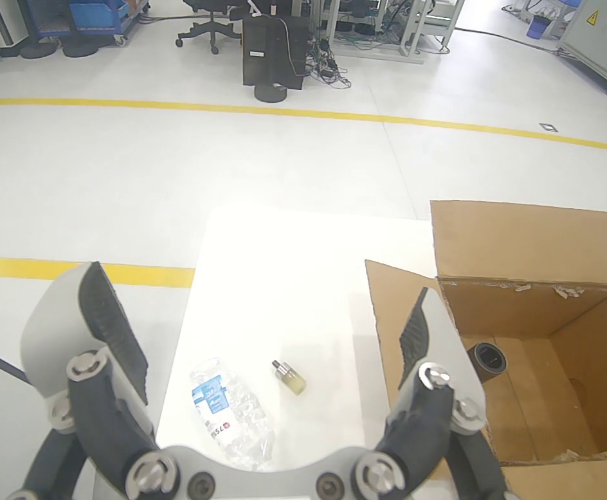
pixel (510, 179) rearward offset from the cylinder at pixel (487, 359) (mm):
1593
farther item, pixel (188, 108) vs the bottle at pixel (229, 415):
pixel (188, 108)
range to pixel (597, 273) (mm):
471
